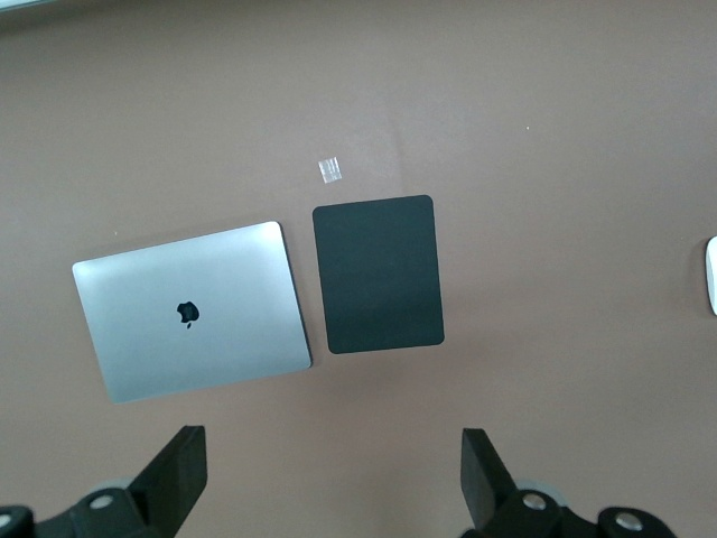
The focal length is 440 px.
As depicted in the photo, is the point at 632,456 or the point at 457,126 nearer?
the point at 457,126

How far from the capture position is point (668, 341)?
0.60 m

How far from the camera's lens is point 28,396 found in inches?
25.58

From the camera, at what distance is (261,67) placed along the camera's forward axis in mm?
570

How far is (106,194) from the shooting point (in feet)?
1.98

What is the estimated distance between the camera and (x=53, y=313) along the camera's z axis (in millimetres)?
630

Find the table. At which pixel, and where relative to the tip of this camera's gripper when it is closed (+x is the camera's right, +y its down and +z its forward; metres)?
(333, 462), offset (-0.032, 0.218, 0.479)

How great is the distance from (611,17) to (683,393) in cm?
51.7

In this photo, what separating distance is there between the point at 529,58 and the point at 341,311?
0.41 meters

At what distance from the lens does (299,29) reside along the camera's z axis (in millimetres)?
562

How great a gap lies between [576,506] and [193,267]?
655 mm

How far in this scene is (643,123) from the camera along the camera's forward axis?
0.56 meters

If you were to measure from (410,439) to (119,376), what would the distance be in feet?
1.43

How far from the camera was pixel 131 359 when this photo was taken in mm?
626

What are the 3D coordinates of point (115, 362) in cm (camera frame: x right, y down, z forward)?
(-35.9, 12.9, 62.9)

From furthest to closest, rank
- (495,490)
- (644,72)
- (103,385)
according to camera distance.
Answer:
(103,385) → (644,72) → (495,490)

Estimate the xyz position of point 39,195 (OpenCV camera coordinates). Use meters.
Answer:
(-0.454, -0.110, 0.607)

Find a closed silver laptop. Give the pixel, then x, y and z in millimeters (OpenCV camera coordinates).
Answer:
(192,311), at (-239, 52, 610)

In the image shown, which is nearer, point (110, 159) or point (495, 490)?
point (495, 490)
